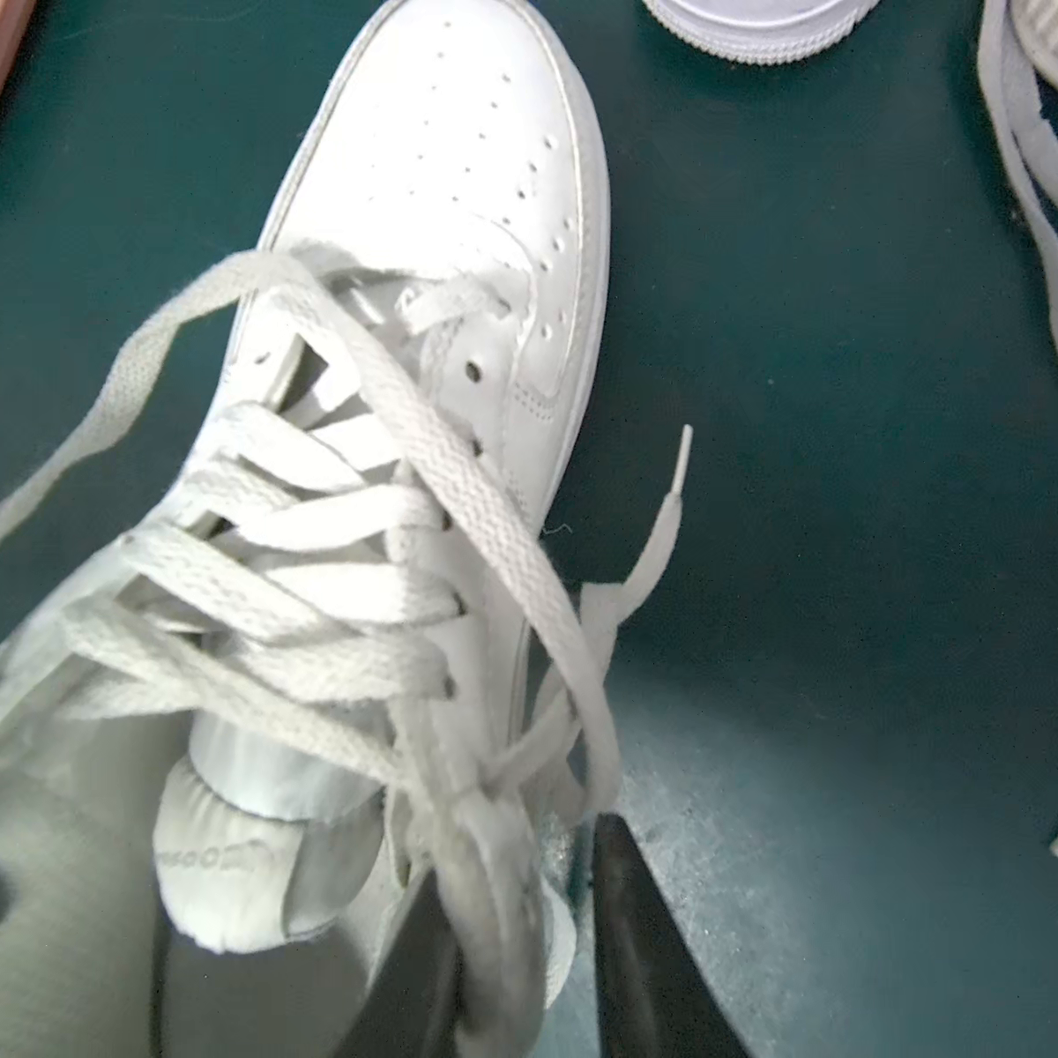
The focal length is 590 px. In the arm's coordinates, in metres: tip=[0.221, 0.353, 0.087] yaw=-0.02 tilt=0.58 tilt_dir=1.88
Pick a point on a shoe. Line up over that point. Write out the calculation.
Shoe: at (309, 614)
Spot straight below the gripper: (521, 861)
Error right in the picture ≈ -0.037 m
Error up in the picture ≈ 0.036 m
Picture right, in the arm's axes = (cos(yaw), sin(yaw)) = (cos(-0.02), sin(-0.02)) = (1.000, -0.020)
Picture up, in the arm's axes = (-sin(yaw), cos(yaw)) = (0.020, 1.000)
Move = error right * picture right + error up * picture up = -0.037 * (1.000, -0.020) + 0.036 * (0.020, 1.000) = (-0.036, 0.037) m
Target = tip + move = (0.221, 0.353) + (-0.036, 0.037) = (0.185, 0.390) m
Distance to move = sqrt((-0.036)^2 + 0.037^2) = 0.052 m
Already lined up (within 0.02 m)? 0.052 >= 0.02, so no
